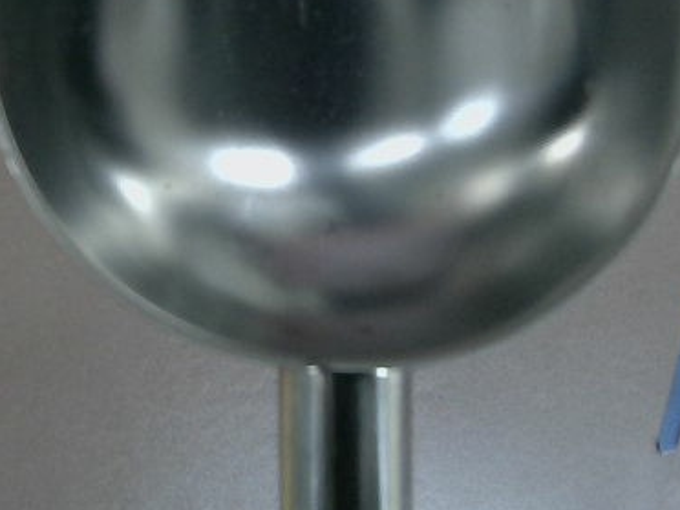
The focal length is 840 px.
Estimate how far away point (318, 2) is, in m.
0.10
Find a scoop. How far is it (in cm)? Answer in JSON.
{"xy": [339, 10], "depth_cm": 10.4}
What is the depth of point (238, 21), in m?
0.10
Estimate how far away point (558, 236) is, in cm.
11.2
